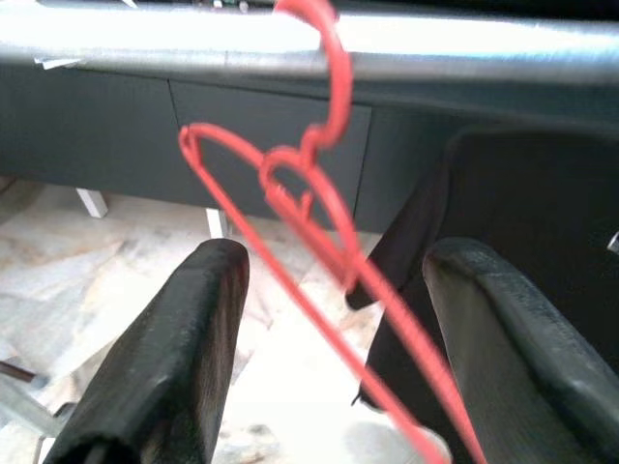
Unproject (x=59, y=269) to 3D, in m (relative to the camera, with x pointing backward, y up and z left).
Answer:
(-1.059, -0.103, 0.683)

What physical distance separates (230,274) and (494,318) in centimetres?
5.0

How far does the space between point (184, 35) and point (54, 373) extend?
0.991m

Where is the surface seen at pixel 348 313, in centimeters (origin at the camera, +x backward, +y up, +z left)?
(-100.9, -21.1, -9.0)

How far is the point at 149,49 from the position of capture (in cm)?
14.1

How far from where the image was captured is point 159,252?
1.110m

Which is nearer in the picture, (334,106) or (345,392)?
(334,106)

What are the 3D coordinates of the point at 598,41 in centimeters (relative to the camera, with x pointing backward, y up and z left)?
(-13.5, 6.5, -9.7)

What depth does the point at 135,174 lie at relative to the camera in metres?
0.890

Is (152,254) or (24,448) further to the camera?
(152,254)

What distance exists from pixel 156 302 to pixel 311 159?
12.6 centimetres

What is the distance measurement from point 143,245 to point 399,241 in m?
0.888

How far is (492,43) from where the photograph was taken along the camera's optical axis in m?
0.137

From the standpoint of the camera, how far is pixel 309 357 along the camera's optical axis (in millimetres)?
930

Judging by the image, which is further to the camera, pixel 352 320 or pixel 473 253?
pixel 352 320

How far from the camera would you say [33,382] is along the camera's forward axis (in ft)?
2.833

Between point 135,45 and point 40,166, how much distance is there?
977mm

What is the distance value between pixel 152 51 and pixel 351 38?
72mm

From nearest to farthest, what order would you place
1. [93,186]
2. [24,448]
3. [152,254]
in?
[24,448] < [93,186] < [152,254]

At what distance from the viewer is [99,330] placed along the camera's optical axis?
0.950m

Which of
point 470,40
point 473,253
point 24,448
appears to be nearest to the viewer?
point 473,253

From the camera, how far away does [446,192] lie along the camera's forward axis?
37.3 cm

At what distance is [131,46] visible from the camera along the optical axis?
0.141 meters
